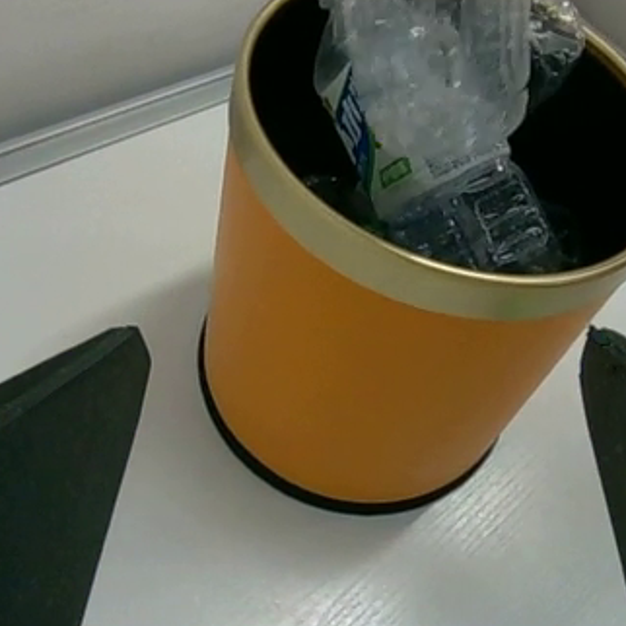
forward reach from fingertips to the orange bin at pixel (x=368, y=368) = 11 cm
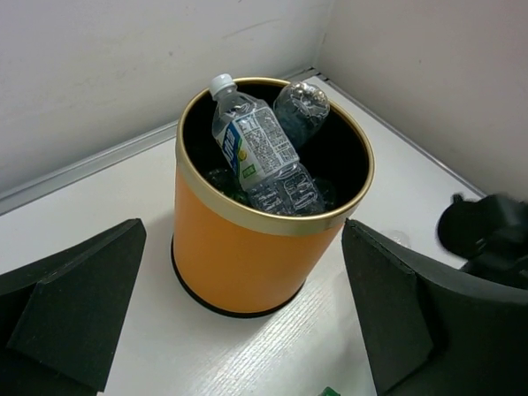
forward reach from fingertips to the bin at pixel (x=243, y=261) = 10 cm
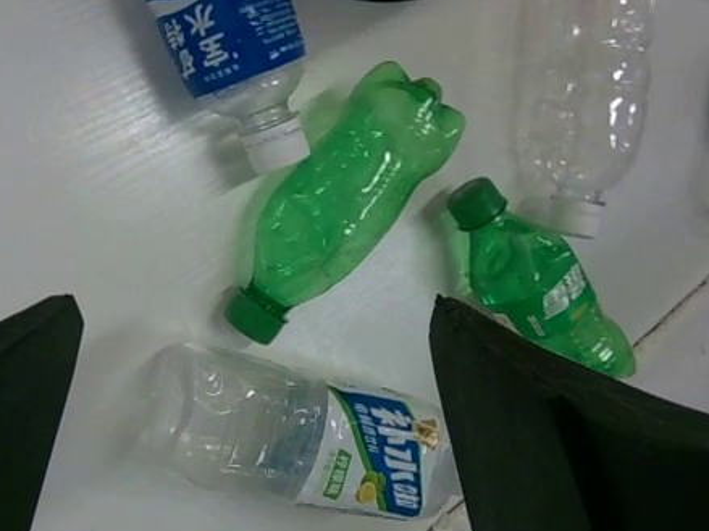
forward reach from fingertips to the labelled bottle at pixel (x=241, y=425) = 4 cm
